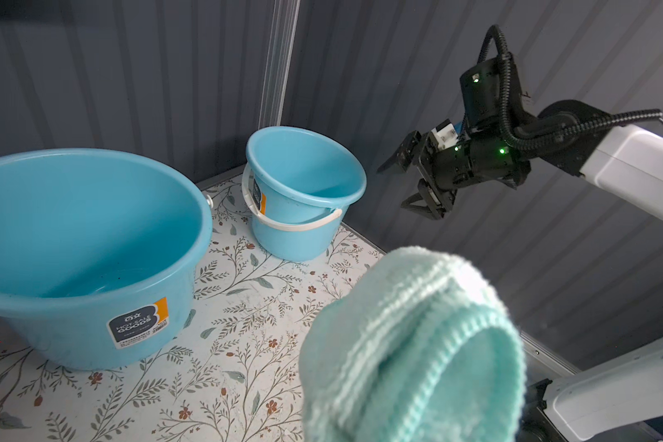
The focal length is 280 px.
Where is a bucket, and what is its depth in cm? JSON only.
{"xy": [92, 224], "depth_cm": 36.2}
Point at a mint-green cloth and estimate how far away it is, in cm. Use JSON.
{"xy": [372, 394], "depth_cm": 7.1}
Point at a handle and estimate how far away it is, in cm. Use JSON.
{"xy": [295, 228], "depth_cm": 47.7}
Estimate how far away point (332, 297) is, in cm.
56.7
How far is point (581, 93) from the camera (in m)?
0.456
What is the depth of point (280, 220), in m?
0.485
